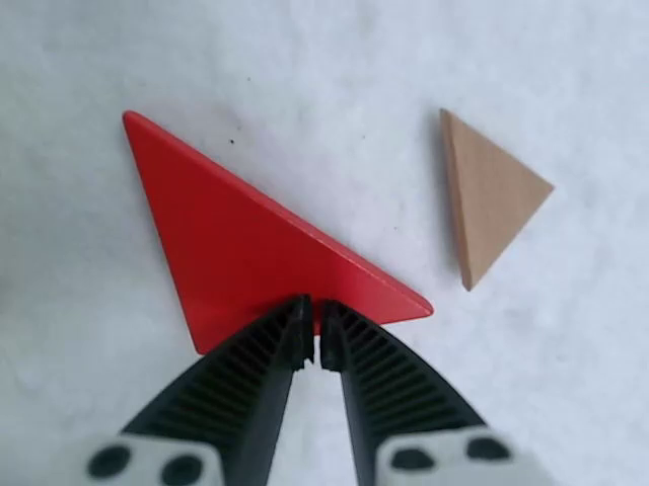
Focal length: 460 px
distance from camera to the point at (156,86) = 115 mm
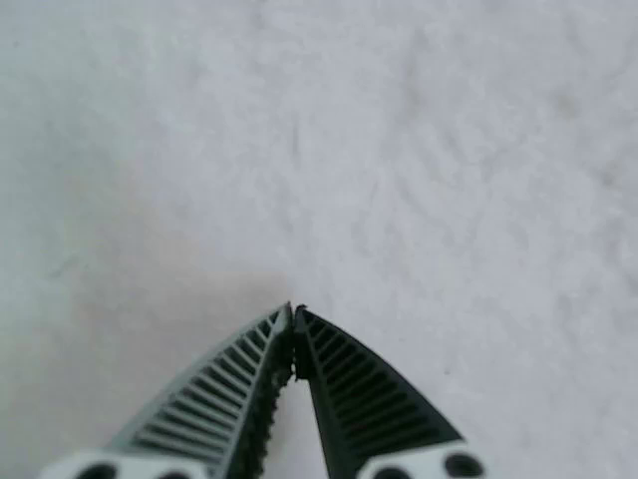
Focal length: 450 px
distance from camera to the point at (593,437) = 123 mm
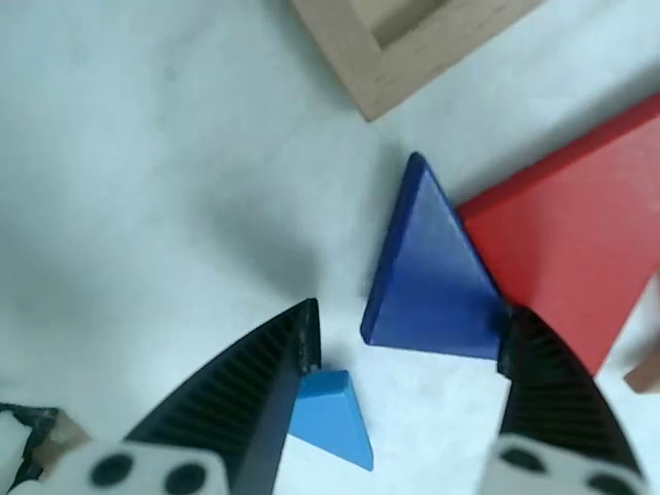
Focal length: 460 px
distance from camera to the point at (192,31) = 95 mm
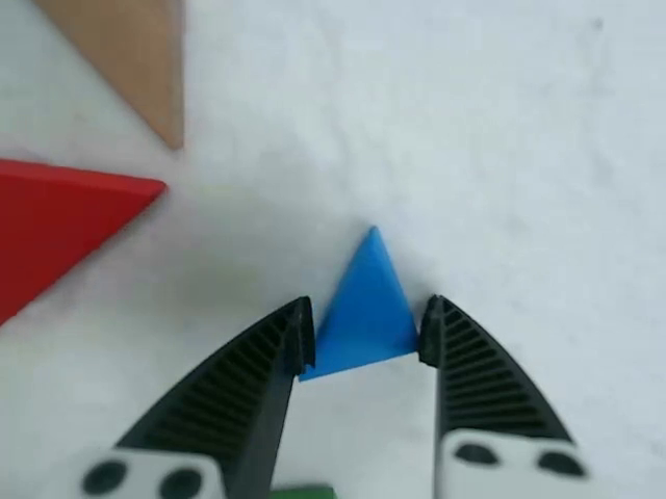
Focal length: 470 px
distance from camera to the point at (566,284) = 110 mm
